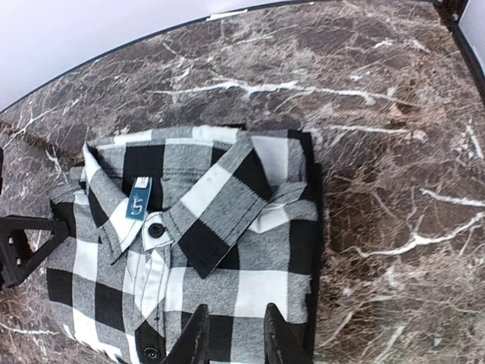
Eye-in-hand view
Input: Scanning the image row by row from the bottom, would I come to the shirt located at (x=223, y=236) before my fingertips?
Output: No
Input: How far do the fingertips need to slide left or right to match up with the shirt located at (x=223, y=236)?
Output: Left: 0.4 inches
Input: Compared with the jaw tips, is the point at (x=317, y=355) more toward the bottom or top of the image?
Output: Bottom
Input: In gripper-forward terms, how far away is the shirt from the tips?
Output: Approximately 3.0 inches
